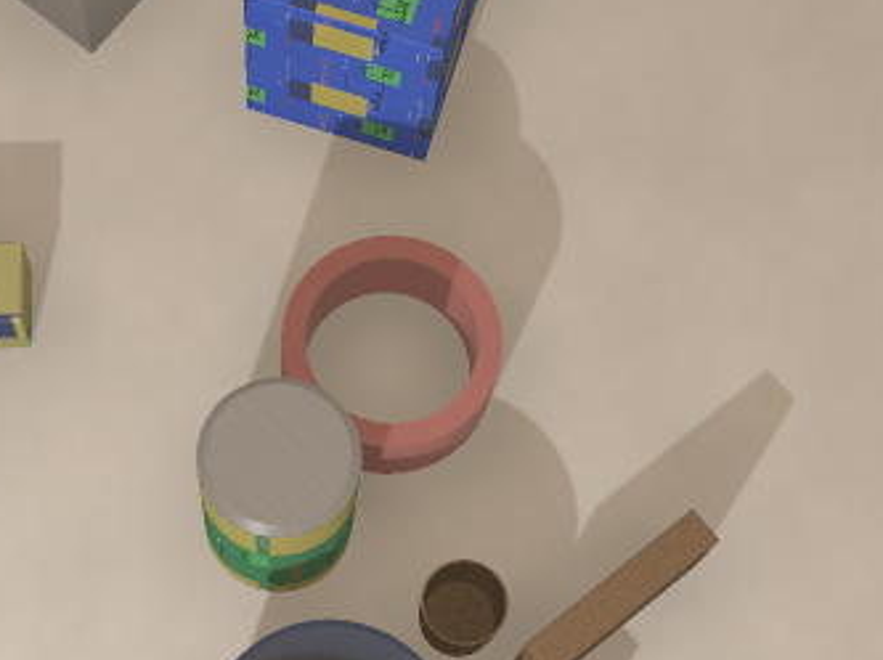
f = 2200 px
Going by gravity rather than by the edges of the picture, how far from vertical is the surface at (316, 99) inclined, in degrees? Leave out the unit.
0

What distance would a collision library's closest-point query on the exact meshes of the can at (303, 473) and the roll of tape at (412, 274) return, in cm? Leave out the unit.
0.5

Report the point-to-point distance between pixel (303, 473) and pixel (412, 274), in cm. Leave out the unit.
15.5

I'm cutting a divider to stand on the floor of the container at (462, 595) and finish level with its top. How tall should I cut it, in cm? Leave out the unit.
3.5

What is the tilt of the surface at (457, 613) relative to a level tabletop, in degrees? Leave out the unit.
0

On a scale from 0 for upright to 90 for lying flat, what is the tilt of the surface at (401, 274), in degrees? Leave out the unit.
0

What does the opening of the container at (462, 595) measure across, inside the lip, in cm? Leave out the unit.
3.5

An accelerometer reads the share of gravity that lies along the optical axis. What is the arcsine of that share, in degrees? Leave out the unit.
72

